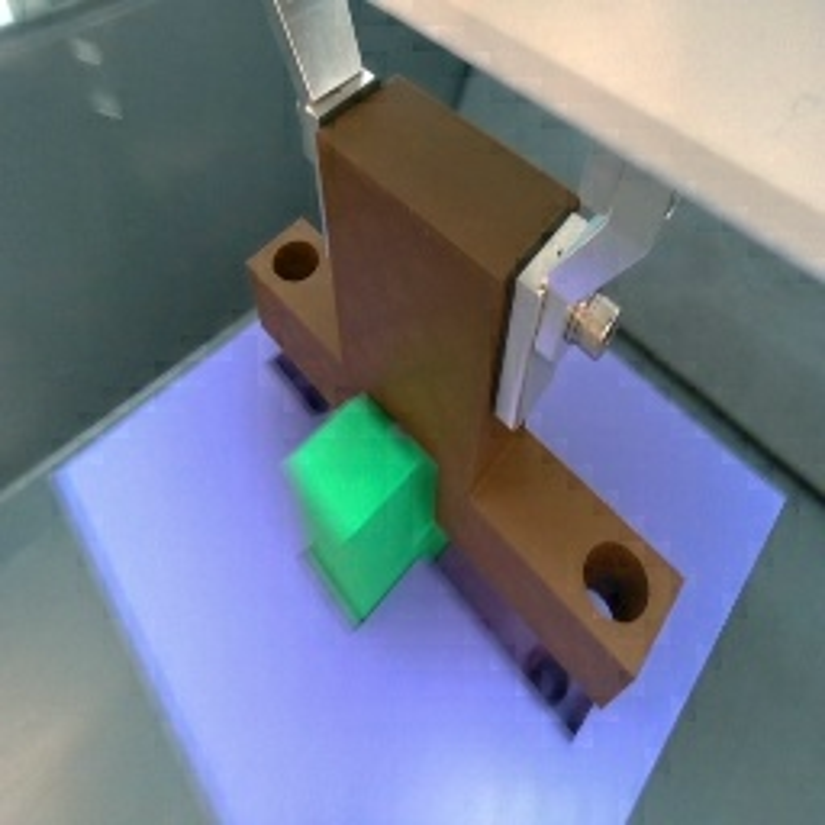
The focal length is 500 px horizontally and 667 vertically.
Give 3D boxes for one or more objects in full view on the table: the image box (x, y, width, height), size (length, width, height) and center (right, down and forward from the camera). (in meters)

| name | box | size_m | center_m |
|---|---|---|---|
| green block | [287, 396, 158, 226] | [0.044, 0.033, 0.054] | [-0.015, 0.027, 0.184] |

